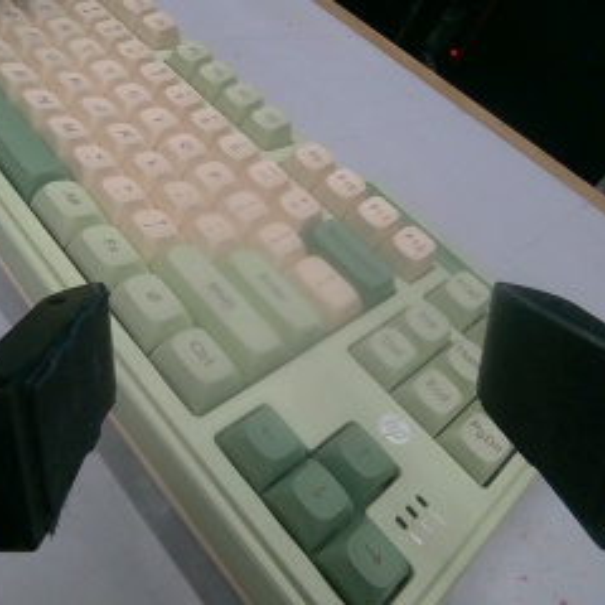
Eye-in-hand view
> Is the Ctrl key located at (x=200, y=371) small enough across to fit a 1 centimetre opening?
no
